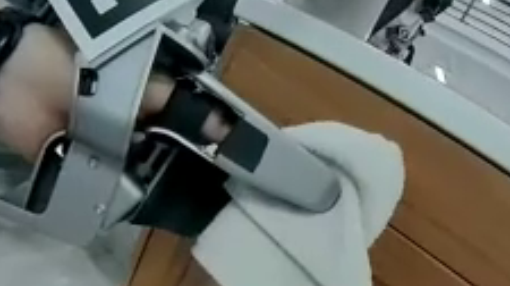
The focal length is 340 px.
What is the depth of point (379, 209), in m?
0.213
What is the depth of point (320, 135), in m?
0.201
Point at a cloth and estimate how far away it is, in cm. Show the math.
Location: (291, 268)
Edge pixels: (197, 240), (371, 273)
Span in the image = sqrt((371 - 197)^2 + (273 - 240)^2) = 177 px
Actual span ≈ 9.9 cm
Distance from the camera = focal length * actual span / span in the image = 340 * 9.9 / 177 = 19.0 cm
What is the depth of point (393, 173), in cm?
21.4
